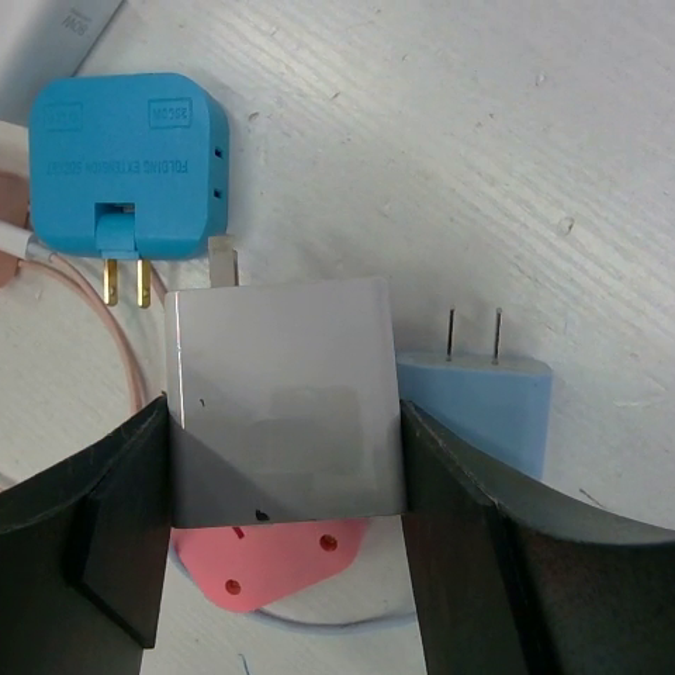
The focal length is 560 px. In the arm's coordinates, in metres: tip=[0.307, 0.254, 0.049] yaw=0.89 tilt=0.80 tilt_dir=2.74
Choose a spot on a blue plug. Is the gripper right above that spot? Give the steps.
Blue plug: pixel (494, 400)
Spot straight below the gripper: (288, 412)
Offset right in the image: about 0.053 m
Offset up in the image: about 0.004 m
Image right, in the arm's axes = (cos(yaw), sin(yaw)) = (cos(0.89), sin(0.89)) = (0.629, 0.777)
Image up, in the arm's axes = (-sin(yaw), cos(yaw)) = (-0.777, 0.629)
Move = offset right * image right + offset up * image up = 0.053 * (0.629, 0.777) + 0.004 * (-0.777, 0.629) = (0.030, 0.044) m
Goal = tip + move = (0.307, 0.254) + (0.030, 0.044) = (0.337, 0.298) m
Length of the move = sqrt(0.030^2 + 0.044^2) = 0.053 m
Lined up (within 0.02 m)? 0.053 >= 0.02, so no
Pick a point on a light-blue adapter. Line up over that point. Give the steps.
Light-blue adapter: pixel (128, 148)
Spot straight below the gripper: (288, 412)
Offset right in the image: about -0.057 m
Offset up in the image: about 0.076 m
Image right, in the arm's axes = (cos(yaw), sin(yaw)) = (cos(0.89), sin(0.89)) = (0.629, 0.777)
Image up, in the arm's axes = (-sin(yaw), cos(yaw)) = (-0.777, 0.629)
Move = offset right * image right + offset up * image up = -0.057 * (0.629, 0.777) + 0.076 * (-0.777, 0.629) = (-0.095, 0.004) m
Goal = tip + move = (0.307, 0.254) + (-0.095, 0.004) = (0.212, 0.258) m
Length of the move = sqrt((-0.095)^2 + 0.004^2) = 0.095 m
Lined up before moving (within 0.02 m)? 0.095 >= 0.02, so no
